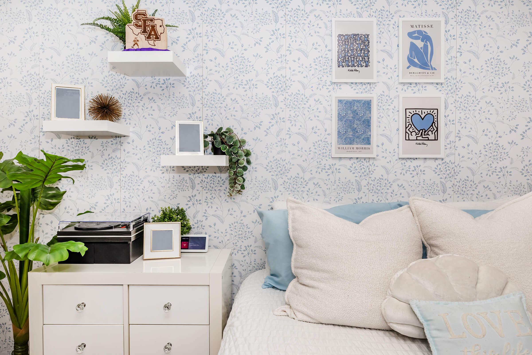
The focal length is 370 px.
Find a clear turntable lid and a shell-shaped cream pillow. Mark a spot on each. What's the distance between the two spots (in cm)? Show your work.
Clear turntable lid: at (106, 221), depth ~ 161.2 cm
Shell-shaped cream pillow: at (439, 288), depth ~ 116.6 cm
Gap across the image ~ 126.9 cm
Depth gap = 161.2 - 116.6 = 44.6 cm
Total distance = sqrt(gap across the image**2 + depth gap**2) = sqrt(126.9**2 + 44.6**2) = 134.5 cm
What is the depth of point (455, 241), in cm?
129.5
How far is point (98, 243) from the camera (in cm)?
159.6
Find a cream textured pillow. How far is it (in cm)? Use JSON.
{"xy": [346, 264], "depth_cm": 127.9}
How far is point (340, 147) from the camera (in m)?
1.835
